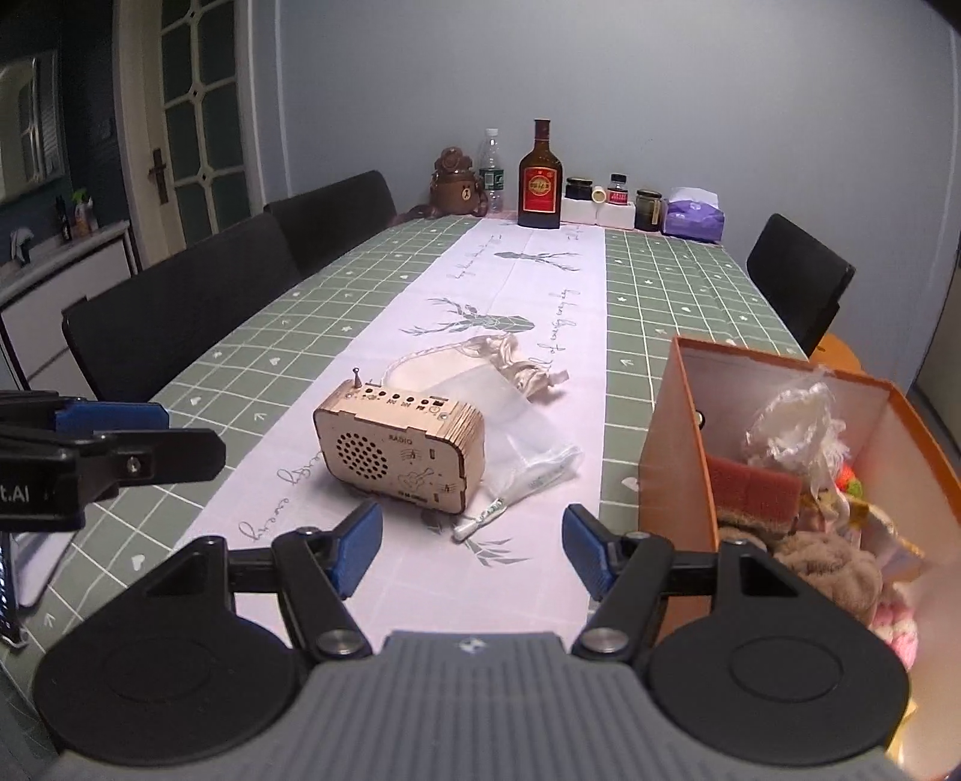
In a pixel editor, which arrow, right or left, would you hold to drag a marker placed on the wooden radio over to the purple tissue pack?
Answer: right
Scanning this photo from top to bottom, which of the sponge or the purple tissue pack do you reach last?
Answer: the sponge
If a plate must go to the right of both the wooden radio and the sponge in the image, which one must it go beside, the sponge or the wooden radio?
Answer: the sponge
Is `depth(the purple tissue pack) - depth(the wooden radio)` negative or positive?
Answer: positive
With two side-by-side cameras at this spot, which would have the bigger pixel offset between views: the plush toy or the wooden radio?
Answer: the plush toy
